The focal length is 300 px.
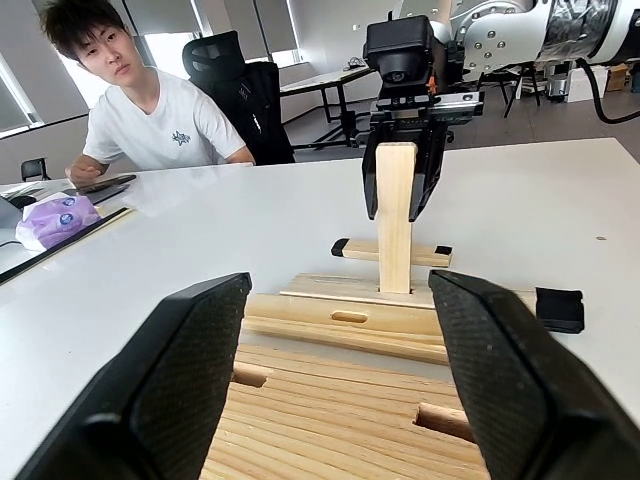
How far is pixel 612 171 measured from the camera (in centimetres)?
39.7

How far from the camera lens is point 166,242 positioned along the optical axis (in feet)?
1.61

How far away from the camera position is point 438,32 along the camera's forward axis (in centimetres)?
23.1

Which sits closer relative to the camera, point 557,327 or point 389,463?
point 389,463

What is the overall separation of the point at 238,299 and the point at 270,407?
0.12 m

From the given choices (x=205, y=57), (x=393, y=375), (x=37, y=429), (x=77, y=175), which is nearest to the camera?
(x=393, y=375)

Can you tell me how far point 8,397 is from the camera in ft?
0.89

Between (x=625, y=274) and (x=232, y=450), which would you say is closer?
(x=232, y=450)

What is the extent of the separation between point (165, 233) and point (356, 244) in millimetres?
358

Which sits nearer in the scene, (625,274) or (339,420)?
(339,420)

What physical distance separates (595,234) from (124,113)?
1.25m

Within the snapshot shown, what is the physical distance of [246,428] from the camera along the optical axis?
17.9 centimetres

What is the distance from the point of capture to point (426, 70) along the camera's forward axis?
209mm

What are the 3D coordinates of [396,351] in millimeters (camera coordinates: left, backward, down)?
(-48, -221, 67)

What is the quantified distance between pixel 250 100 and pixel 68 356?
120.8cm

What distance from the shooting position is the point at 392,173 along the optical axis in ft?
0.71

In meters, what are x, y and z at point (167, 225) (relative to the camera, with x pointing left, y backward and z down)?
(0.297, -0.554, -0.063)

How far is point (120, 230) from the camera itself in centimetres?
57.5

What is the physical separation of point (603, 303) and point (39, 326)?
57.5 centimetres

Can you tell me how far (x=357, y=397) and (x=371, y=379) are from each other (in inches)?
0.58

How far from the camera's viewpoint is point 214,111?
1027 millimetres

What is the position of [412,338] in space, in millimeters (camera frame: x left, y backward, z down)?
(-61, -223, 58)

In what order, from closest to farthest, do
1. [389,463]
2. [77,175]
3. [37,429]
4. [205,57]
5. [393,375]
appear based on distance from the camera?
1. [389,463]
2. [393,375]
3. [37,429]
4. [77,175]
5. [205,57]
